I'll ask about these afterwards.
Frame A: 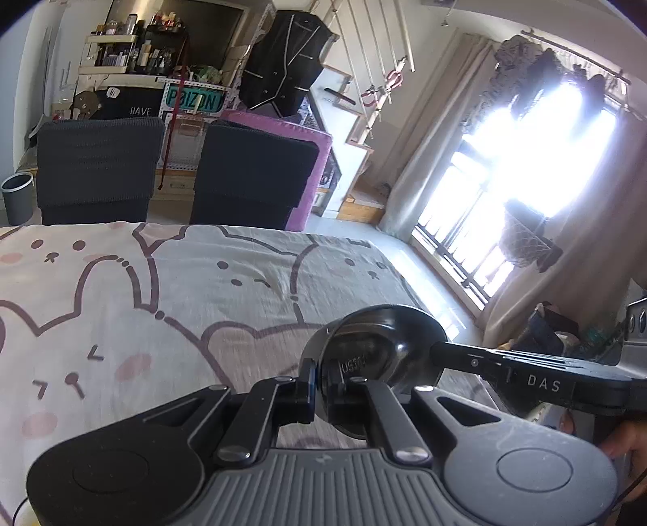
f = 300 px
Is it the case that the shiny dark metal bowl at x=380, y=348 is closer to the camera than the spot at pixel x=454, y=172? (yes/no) yes
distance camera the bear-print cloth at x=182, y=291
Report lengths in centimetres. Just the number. 40.7
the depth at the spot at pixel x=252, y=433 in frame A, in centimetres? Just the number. 6.7
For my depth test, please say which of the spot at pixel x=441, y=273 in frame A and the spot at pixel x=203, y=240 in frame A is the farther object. spot at pixel x=441, y=273 in frame A
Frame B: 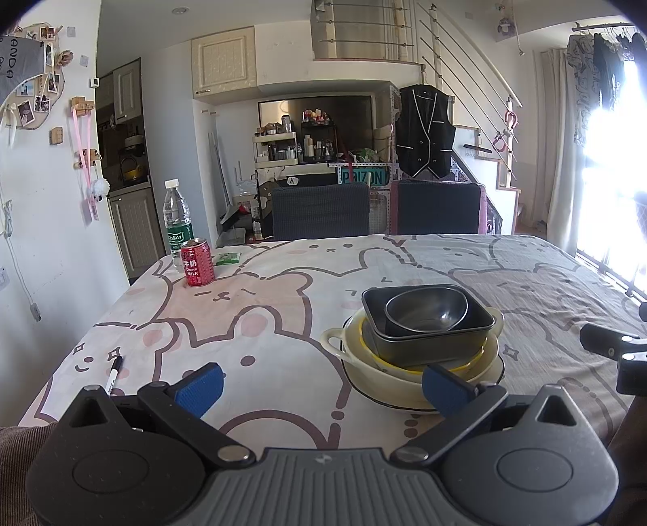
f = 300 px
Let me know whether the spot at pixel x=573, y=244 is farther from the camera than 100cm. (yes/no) yes
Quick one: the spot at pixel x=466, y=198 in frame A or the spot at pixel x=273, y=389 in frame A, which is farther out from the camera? spot at pixel x=466, y=198 in frame A
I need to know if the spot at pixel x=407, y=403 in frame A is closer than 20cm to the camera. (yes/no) yes
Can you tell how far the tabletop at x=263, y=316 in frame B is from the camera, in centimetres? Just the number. 50.0
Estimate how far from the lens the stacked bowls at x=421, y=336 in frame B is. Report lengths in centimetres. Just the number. 27.5
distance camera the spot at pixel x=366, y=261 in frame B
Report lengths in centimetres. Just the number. 68.1
